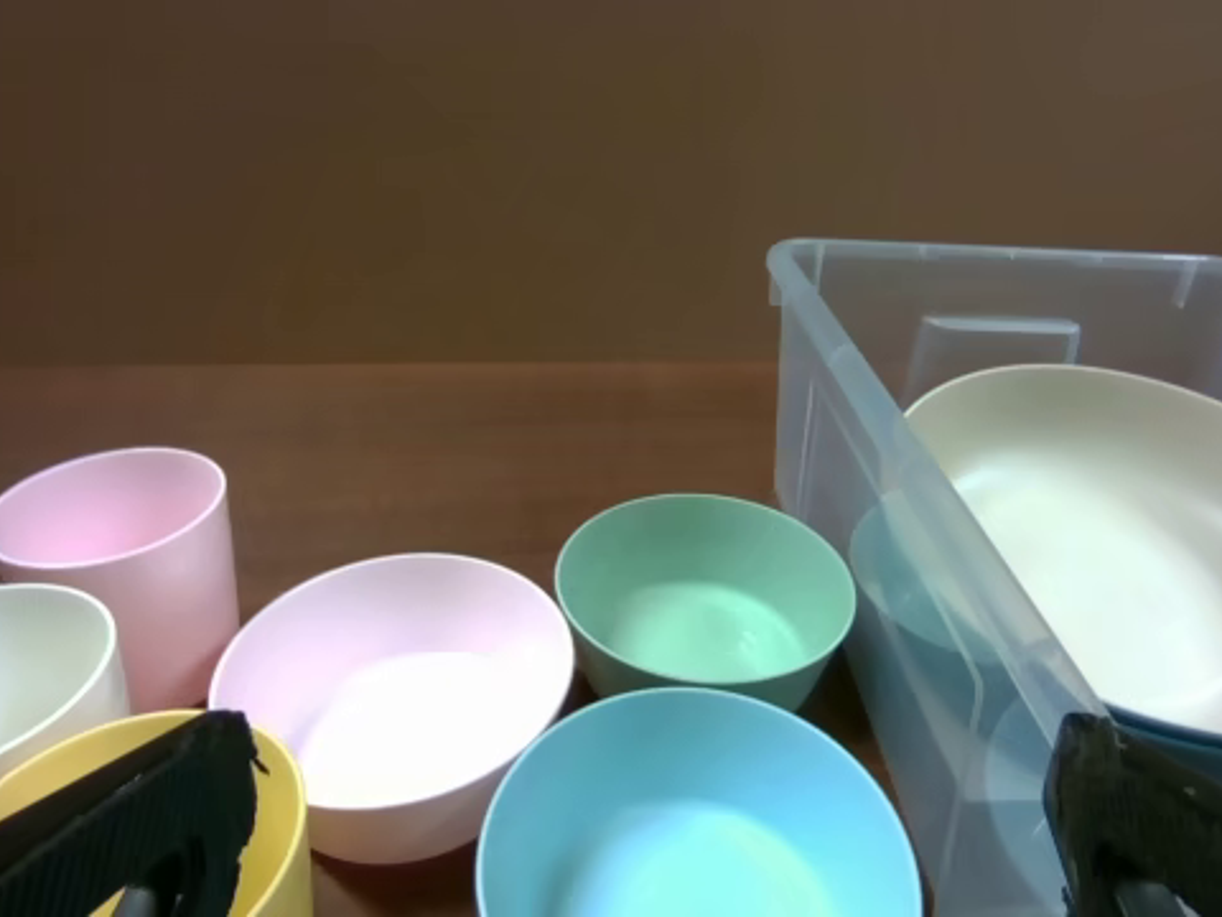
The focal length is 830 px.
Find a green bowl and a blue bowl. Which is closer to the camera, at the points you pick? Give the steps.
Green bowl: pixel (709, 599), depth ≈ 38.2 cm
Blue bowl: pixel (686, 806), depth ≈ 27.8 cm
Compare the depths: 27.8 < 38.2
Answer: blue bowl
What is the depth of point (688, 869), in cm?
26.3
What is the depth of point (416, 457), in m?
0.49
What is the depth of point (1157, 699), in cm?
31.6
